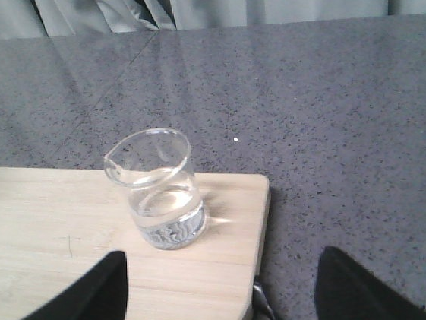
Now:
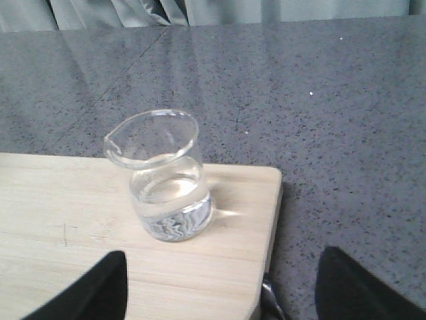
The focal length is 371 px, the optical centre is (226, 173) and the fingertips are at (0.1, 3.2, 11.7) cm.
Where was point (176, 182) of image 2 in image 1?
[171, 194]
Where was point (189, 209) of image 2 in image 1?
[184, 218]
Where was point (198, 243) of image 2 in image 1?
[194, 250]
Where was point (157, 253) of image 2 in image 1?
[156, 261]
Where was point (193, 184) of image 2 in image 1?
[187, 196]
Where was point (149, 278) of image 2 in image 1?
[150, 284]
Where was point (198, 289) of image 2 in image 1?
[195, 292]
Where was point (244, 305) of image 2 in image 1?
[237, 306]
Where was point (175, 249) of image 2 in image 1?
[173, 256]
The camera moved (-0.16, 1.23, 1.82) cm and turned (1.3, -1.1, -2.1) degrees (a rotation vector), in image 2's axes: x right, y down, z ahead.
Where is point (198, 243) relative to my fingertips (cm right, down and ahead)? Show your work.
Same point in image 1: (194, 250)
Lens distortion: small
Without the rotation = (194, 250) rotated by (-1.3, 1.1, 2.1) degrees = (198, 258)
Parallax in y = 258 − 243 = 15 px
Pixels from centre = 258 − 173 = 85 px
Depth = (focal length × move down − pixels from centre × move ahead) / parallax = (371 × 1.23 − 85 × 1.82) / 15 = (456.33 − 154.7) / 15 = 301.63 / 15 = 20.1 cm
Right of the camera = (x − centre x) × depth / focal length = (198 − 226) × 20.1 / 371 = -1.5 cm
Down from the camera = (y − centre y) × depth / focal length = (243 − 173) × 20.1 / 371 = 3.8 cm
From the fingertips = (right, down, depth) − fingertips = (-1.5, 3.8, 20.1) − (0.1, 3.2, 11.7) = (-1.6, 0.6, 8.4) cm
Between the fingers? no
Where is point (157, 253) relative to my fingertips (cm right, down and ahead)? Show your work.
Same point in image 1: (156, 261)
Lens distortion: small
Without the rotation = (156, 261) rotated by (-1.3, 1.1, 2.1) degrees = (160, 267)
Parallax in y = 267 − 253 = 14 px
Pixels from centre = 267 − 173 = 94 px
Depth = (focal length × move down − pixels from centre × move ahead) / parallax = (371 × 1.23 − 94 × 1.82) / 14 = (456.33 − 171.08) / 14 = 285.25 / 14 = 20.4 cm
Right of the camera = (x − centre x) × depth / focal length = (157 − 226) × 20.4 / 371 = -3.8 cm
Down from the camera = (y − centre y) × depth / focal length = (253 − 173) × 20.4 / 371 = 4.4 cm
From the fingertips = (right, down, depth) − fingertips = (-3.8, 4.4, 20.4) − (0.1, 3.2, 11.7) = (-3.9, 1.2, 8.7) cm
Between the fingers? no
